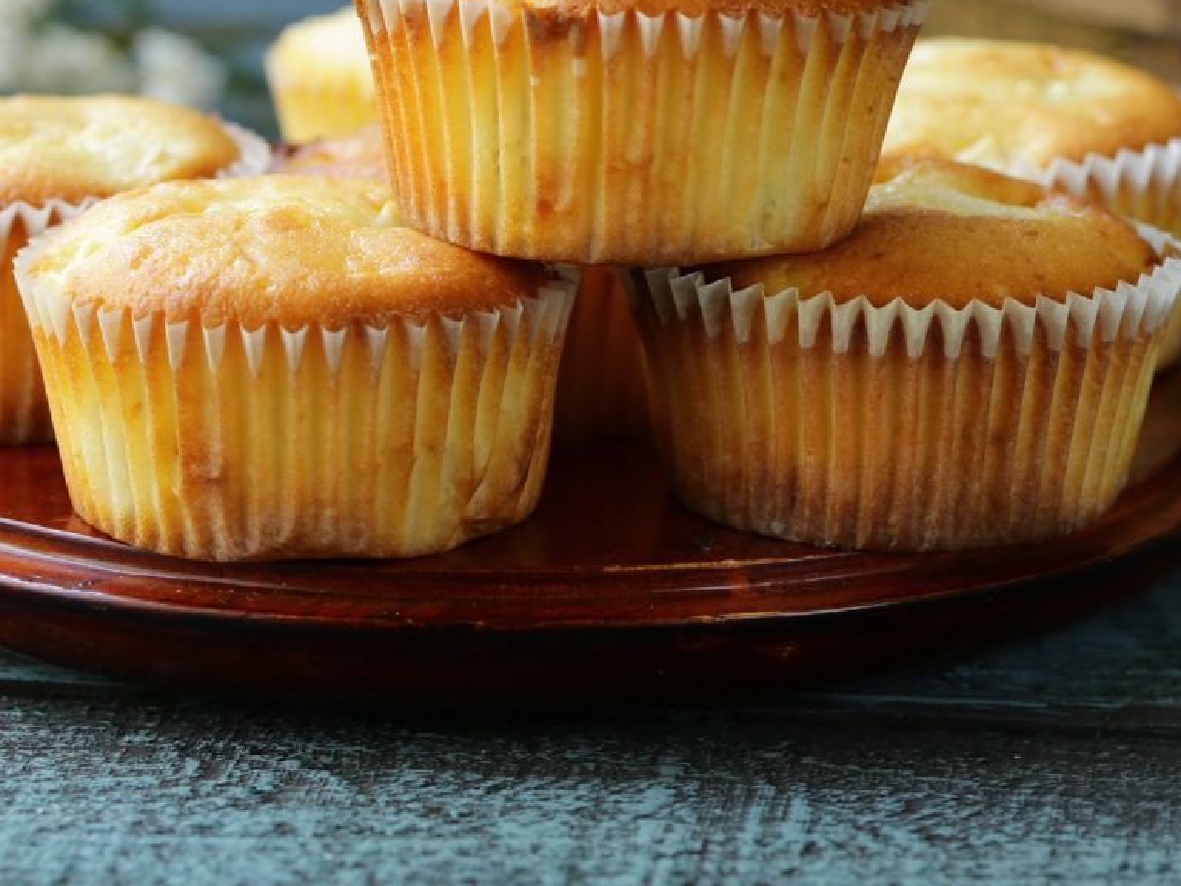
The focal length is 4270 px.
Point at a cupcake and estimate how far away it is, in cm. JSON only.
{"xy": [628, 77], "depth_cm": 52.1}
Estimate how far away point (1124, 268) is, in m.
0.542
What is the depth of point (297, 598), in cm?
50.7
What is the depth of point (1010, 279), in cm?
53.1
